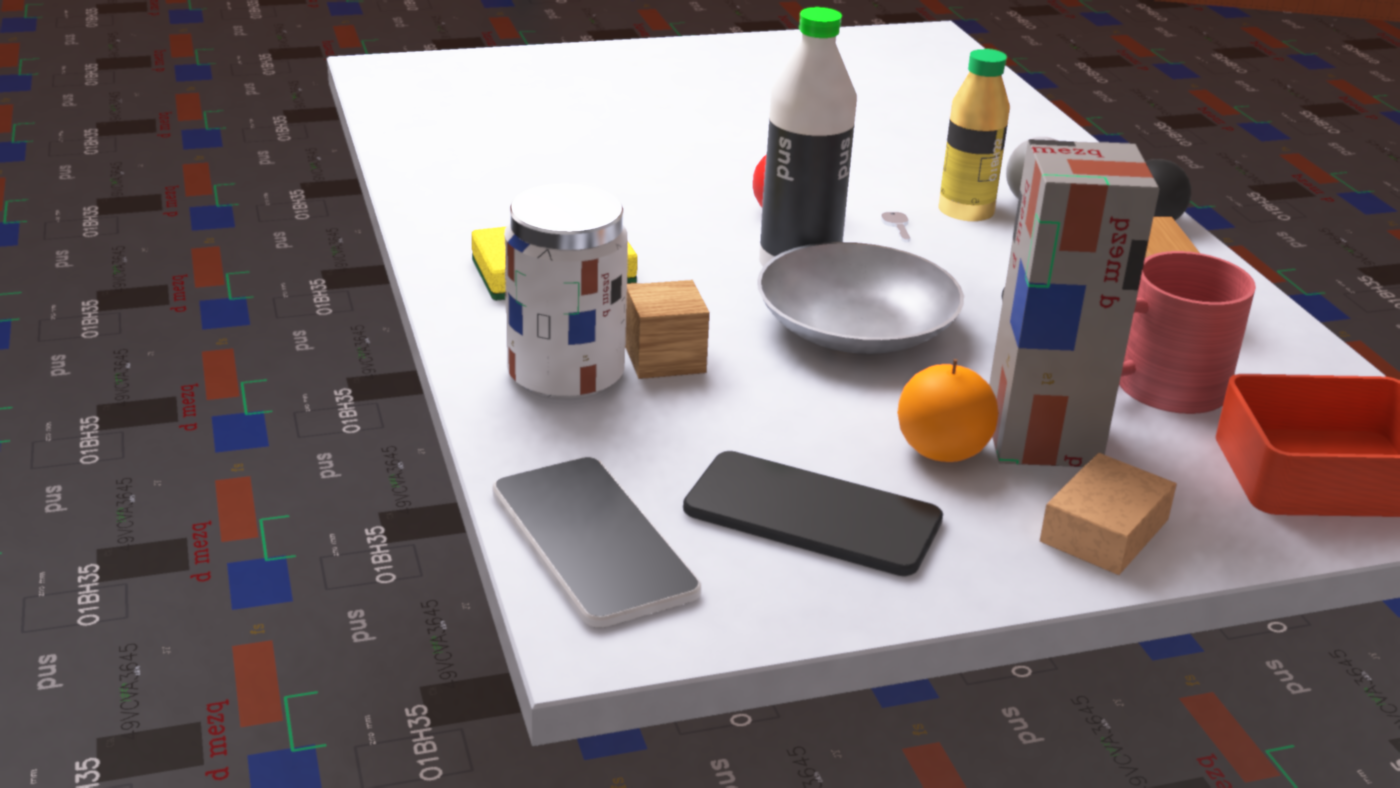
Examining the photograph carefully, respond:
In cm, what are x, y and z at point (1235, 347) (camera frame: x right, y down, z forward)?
(36.8, -3.2, 116.6)

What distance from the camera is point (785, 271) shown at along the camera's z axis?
1287 millimetres

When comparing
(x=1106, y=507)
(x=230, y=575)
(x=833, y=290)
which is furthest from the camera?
(x=230, y=575)

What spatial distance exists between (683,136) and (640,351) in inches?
17.22

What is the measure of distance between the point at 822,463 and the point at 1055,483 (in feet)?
0.496

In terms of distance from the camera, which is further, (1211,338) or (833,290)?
(833,290)

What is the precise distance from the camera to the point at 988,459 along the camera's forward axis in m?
1.120

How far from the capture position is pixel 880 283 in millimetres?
1303

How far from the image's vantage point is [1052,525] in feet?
3.384

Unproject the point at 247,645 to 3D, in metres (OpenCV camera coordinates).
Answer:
(-0.570, 0.317, 2.136)

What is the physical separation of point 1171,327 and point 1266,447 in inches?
4.80

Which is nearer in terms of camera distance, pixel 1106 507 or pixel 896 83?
pixel 1106 507

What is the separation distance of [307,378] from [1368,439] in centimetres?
187.5

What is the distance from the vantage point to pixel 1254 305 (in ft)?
4.348

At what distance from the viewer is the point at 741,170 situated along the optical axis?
1.500 metres

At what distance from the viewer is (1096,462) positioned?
106.9 centimetres

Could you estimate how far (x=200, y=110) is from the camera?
359.1cm
